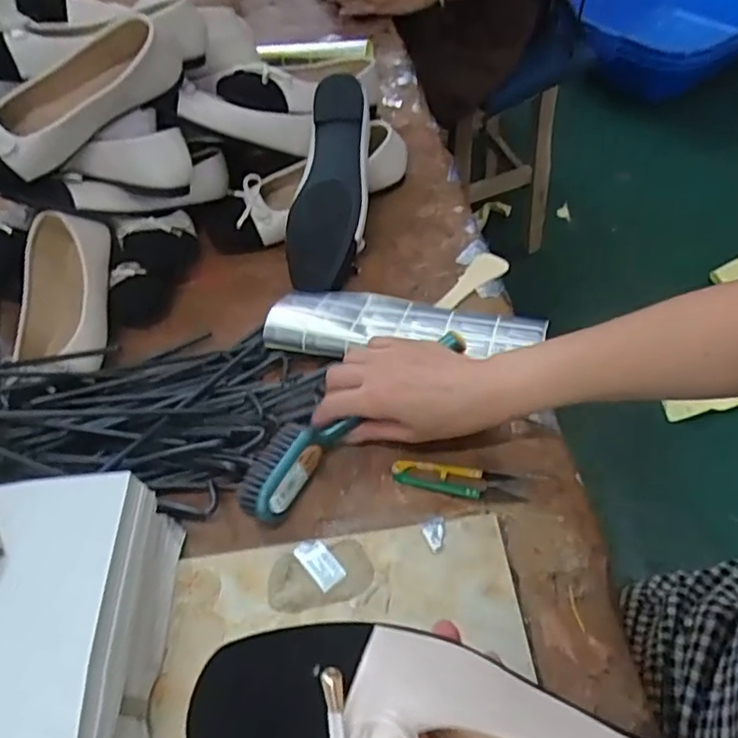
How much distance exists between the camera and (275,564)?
449 mm

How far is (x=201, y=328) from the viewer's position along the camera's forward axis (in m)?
0.640

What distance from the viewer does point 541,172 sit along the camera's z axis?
1470 millimetres

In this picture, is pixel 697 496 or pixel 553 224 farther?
pixel 553 224

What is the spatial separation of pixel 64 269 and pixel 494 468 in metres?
0.479

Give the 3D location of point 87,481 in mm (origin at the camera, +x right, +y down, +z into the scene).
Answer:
(-190, 76, 416)

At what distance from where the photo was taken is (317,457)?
1.585ft

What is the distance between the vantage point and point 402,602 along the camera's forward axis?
426 millimetres

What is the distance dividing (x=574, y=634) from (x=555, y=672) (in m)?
0.029

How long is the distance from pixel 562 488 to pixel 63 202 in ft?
1.768

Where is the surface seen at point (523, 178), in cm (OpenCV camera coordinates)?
(36.7, -45.4, 146.2)

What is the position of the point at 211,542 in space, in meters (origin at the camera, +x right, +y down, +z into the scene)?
(-0.122, 0.134, 0.478)

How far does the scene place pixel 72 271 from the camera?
0.641 metres

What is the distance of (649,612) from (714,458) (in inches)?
32.65

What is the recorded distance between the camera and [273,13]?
1022mm

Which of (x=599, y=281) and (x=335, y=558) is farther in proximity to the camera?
(x=599, y=281)

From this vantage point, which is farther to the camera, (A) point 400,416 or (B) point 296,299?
(B) point 296,299

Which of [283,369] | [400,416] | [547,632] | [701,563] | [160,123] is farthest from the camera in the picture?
[701,563]

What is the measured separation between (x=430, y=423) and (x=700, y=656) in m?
0.243

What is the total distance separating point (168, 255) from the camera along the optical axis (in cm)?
67.2

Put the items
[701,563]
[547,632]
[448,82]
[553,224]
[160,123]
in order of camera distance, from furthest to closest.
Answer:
[553,224] → [701,563] → [448,82] → [160,123] → [547,632]

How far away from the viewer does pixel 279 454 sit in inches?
18.67

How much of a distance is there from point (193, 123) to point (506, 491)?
1.616 ft
